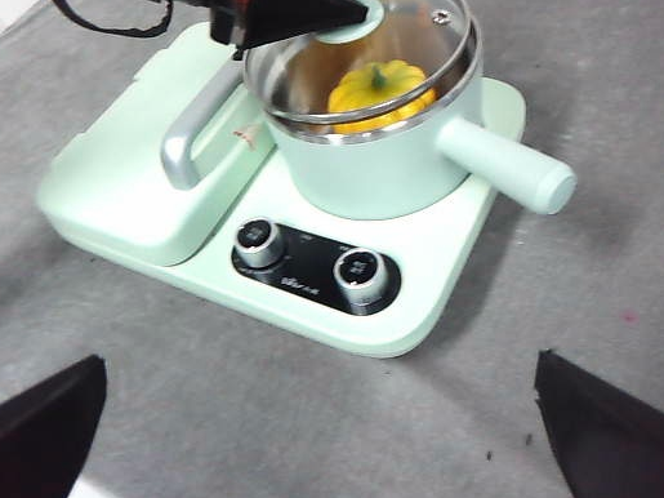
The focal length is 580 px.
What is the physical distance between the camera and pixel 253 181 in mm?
476

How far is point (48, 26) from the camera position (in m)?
0.85

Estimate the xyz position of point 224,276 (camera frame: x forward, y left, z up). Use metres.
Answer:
(0.424, 0.078, -0.020)

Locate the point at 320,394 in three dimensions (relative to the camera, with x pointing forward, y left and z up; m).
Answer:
(0.413, 0.008, -0.102)

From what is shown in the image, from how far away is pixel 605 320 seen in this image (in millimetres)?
397

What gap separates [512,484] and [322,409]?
0.421 feet

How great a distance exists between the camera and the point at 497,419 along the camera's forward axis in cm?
37.5

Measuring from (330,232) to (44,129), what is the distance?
45.7 centimetres

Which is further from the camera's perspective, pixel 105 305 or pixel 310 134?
pixel 105 305

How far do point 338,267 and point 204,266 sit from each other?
0.369 feet

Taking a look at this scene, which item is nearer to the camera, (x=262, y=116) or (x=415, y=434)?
(x=415, y=434)

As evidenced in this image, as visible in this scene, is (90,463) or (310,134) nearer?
(310,134)

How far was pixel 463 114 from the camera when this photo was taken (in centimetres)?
37.3

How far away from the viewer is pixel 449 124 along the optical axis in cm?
36.8

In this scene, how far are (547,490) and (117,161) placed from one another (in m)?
0.39

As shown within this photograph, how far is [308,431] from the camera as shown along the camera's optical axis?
0.40m

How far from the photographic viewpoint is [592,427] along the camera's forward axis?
100 millimetres

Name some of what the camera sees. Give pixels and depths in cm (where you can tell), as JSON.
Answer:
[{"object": "lid", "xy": [426, 16], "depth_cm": 39.6}, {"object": "small steamer", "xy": [387, 172], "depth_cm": 38.0}, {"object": "pumpkin", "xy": [380, 92]}]
